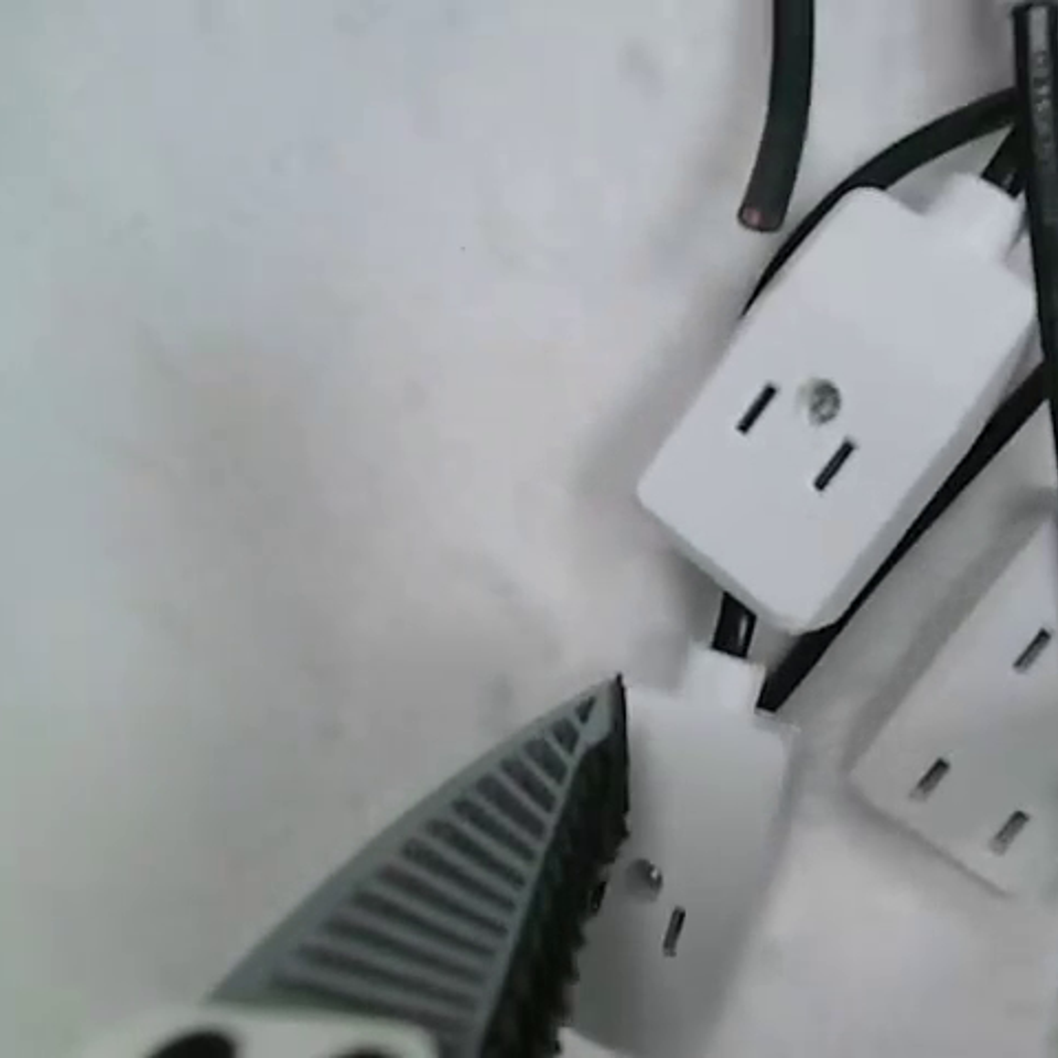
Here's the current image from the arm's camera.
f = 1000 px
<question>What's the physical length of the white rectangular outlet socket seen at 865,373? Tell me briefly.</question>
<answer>Roughly 0.048 m.</answer>
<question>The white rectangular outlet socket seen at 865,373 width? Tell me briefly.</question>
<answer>Approximately 0.030 m.</answer>
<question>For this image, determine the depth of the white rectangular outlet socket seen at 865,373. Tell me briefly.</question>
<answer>About 0.118 m.</answer>
